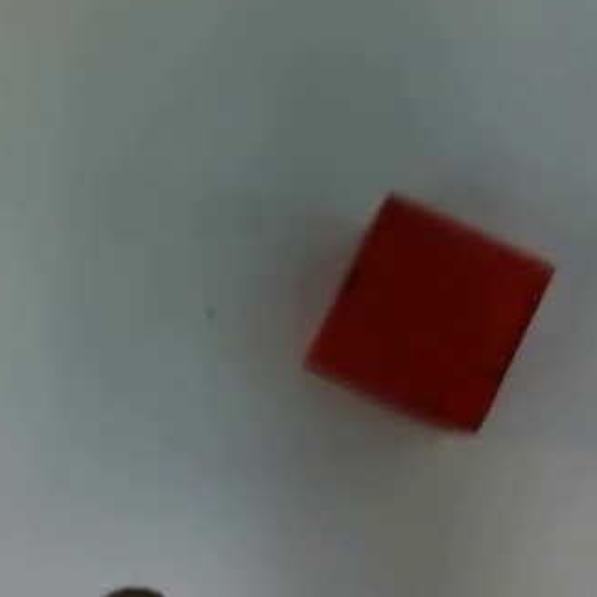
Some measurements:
(1) Would you mind estimating how wide the red block at (430, 312) is?
A. 48 mm B. 25 mm
Solution: A
(2) Guess how far the red block at (430, 312) is from the lens.
A. 95 mm B. 165 mm C. 290 mm
Solution: C
